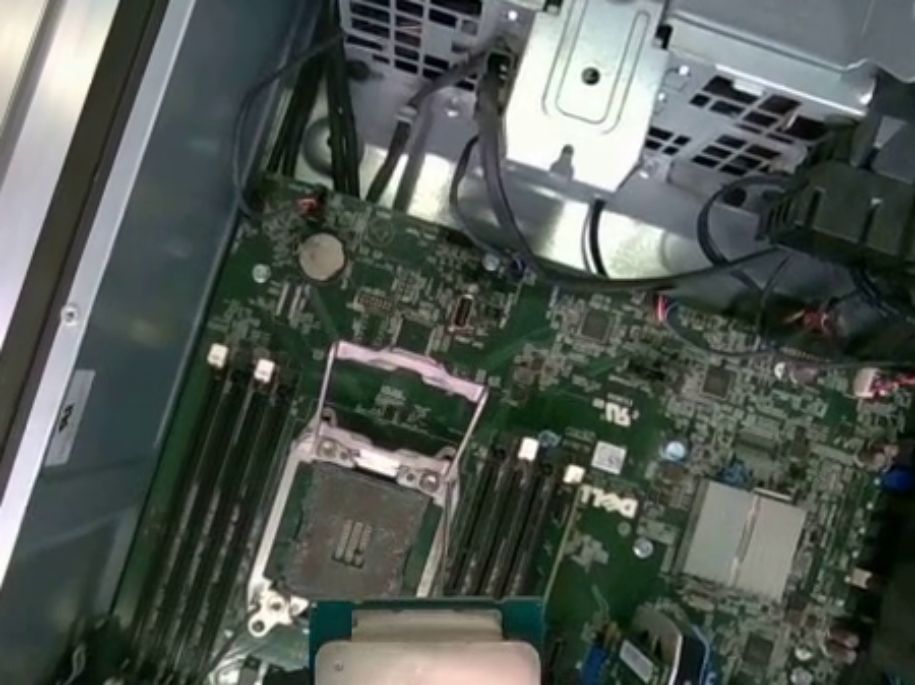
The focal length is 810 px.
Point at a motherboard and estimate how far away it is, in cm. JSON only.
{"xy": [409, 417], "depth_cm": 35.1}
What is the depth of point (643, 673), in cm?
29.3
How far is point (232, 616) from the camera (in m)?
0.348
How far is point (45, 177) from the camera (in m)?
0.377
